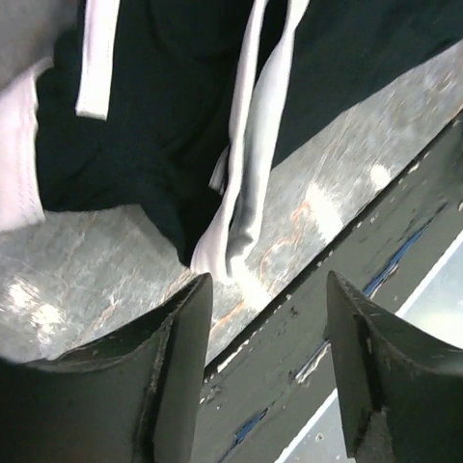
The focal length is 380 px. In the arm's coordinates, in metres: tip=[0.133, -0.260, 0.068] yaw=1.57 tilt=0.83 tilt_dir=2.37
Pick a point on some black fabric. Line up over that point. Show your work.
Black fabric: pixel (156, 149)
Spot straight below the gripper: (223, 254)
Offset right in the image: about -0.021 m
Offset up in the image: about 0.049 m
Image right, in the arm's axes = (cos(yaw), sin(yaw)) = (cos(1.57), sin(1.57)) = (0.001, 1.000)
Image up, in the arm's axes = (-sin(yaw), cos(yaw)) = (-1.000, 0.001)
Move = offset right * image right + offset up * image up = -0.021 * (0.001, 1.000) + 0.049 * (-1.000, 0.001) = (-0.049, -0.021) m
Goal = tip + move = (0.133, -0.260) + (-0.049, -0.021) = (0.084, -0.281) m
Length of the move = sqrt((-0.049)^2 + (-0.021)^2) = 0.053 m
Lined up before the move (within 0.02 m)? 0.053 >= 0.02, so no
